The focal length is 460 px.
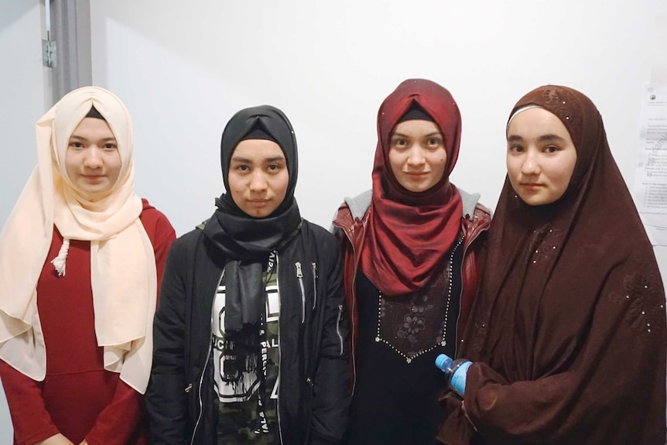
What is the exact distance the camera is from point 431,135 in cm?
116

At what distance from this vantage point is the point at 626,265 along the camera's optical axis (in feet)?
3.09

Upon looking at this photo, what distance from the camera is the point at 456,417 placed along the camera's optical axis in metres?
1.11

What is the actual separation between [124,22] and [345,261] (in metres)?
1.32

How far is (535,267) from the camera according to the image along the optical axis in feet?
3.40

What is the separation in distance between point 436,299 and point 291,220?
42cm

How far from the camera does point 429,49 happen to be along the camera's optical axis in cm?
167

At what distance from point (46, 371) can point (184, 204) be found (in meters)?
0.83

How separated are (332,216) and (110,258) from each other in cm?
84

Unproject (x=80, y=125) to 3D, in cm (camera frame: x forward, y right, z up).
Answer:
(118, -65, 25)

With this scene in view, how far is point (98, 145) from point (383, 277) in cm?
81

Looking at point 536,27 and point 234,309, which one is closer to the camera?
point 234,309

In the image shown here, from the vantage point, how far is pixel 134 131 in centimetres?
185

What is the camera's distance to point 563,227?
1010mm

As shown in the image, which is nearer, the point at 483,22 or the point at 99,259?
the point at 99,259

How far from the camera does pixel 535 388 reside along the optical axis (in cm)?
96

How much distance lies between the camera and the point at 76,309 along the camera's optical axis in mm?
1178

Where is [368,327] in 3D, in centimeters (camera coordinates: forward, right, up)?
(122, 9, -28)

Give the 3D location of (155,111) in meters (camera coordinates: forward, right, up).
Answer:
(1.83, -0.70, 0.44)

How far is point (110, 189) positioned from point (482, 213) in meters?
1.00
